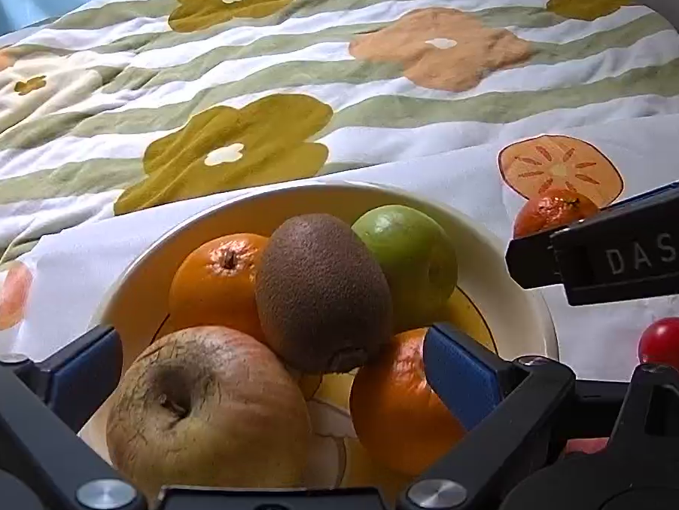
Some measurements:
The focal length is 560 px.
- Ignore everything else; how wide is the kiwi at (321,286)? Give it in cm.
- Around 4.8 cm
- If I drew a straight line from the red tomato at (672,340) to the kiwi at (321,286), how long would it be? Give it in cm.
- Around 16.3 cm
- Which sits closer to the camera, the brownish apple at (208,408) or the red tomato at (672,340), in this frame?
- The brownish apple
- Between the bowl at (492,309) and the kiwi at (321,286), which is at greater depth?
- The bowl
